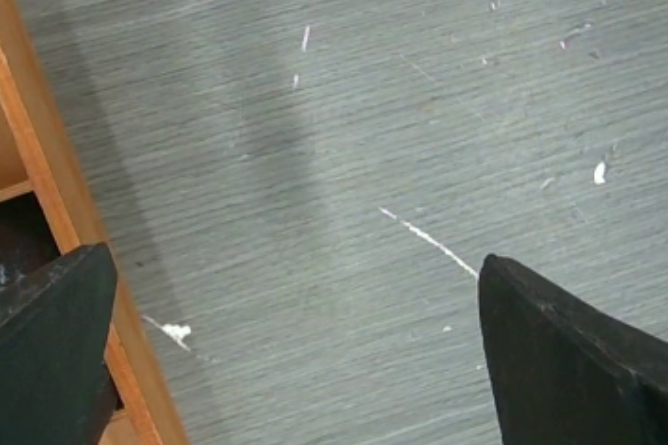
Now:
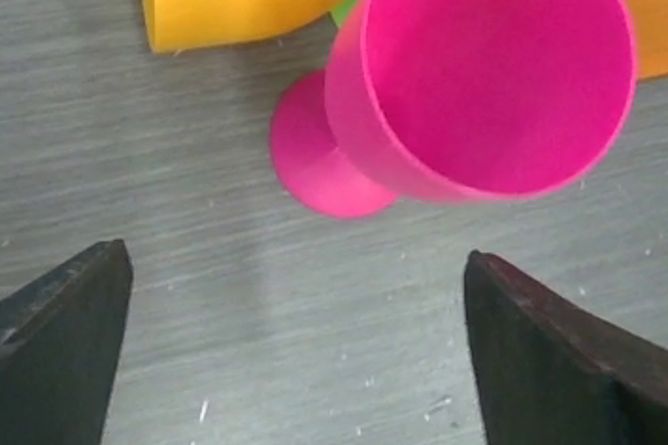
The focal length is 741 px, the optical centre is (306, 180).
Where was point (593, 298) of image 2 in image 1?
out of view
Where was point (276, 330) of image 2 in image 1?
out of view
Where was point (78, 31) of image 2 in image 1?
out of view
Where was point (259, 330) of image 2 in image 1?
out of view
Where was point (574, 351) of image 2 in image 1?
on the gripper
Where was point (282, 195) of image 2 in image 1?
out of view
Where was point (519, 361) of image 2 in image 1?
on the gripper
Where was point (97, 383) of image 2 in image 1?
on the gripper
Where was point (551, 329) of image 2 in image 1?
on the gripper
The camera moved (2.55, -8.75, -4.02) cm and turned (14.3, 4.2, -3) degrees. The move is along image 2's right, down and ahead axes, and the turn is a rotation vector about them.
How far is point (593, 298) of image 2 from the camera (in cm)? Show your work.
In image 1: out of view, so can't triangulate
Estimated depth ≈ 38.0 cm
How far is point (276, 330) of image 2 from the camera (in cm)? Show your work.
In image 1: out of view, so can't triangulate
Estimated depth ≈ 34.5 cm
